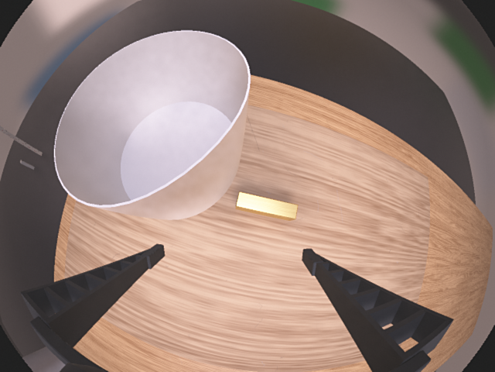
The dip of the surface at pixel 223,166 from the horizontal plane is 89 degrees.
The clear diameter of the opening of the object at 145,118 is 15.3 cm.
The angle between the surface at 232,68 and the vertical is 0 degrees.
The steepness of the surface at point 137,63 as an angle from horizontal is 90 degrees.
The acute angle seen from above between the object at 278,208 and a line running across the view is 12 degrees.
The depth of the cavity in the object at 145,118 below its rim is 10.2 cm.
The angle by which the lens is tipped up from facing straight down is 15 degrees.
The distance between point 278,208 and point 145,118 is 20.1 cm.
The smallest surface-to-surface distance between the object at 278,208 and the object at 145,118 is 1.2 cm.
